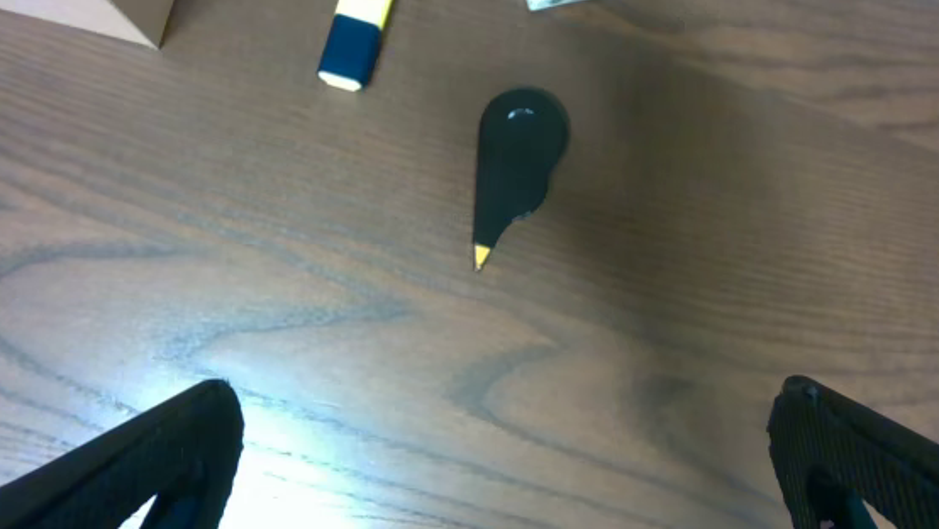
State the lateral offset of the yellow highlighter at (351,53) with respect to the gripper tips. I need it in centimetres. For the yellow highlighter at (351,53): 8 centimetres to the left.
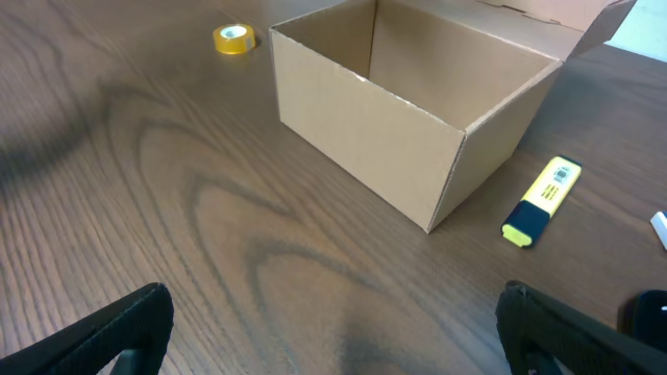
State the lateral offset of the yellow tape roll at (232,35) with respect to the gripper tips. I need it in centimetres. For the yellow tape roll at (232,35): 13 centimetres to the left.
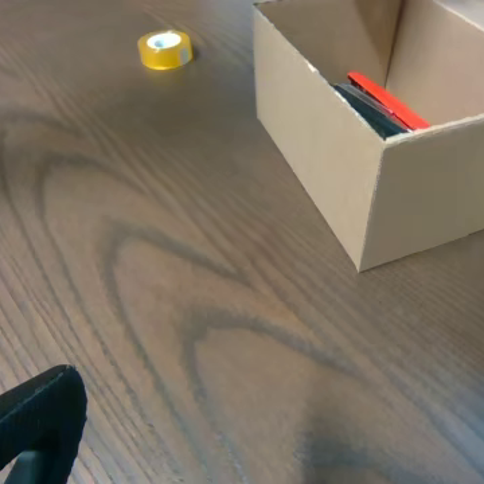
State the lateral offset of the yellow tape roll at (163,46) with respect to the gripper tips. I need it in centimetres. For the yellow tape roll at (163,46): 13 centimetres to the left.
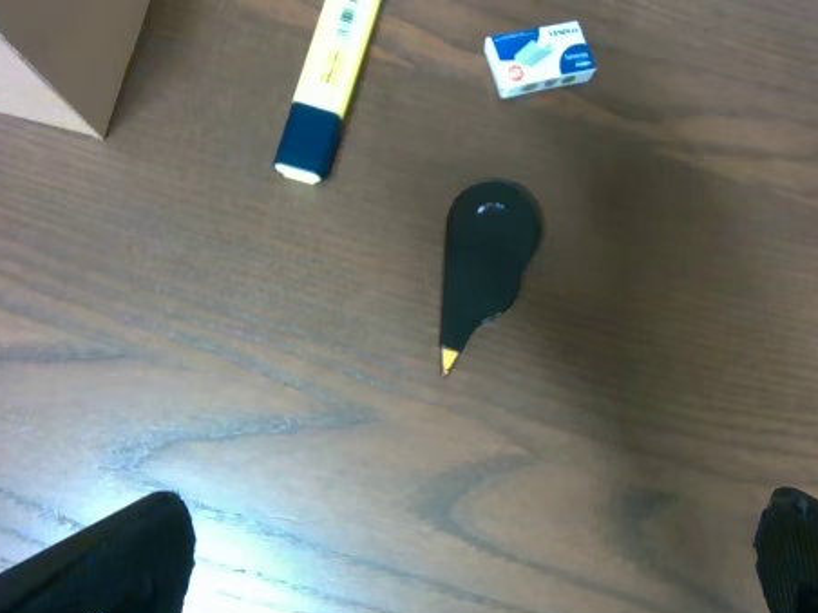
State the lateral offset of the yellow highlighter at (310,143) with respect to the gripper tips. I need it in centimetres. For the yellow highlighter at (310,143): 8 centimetres to the left.
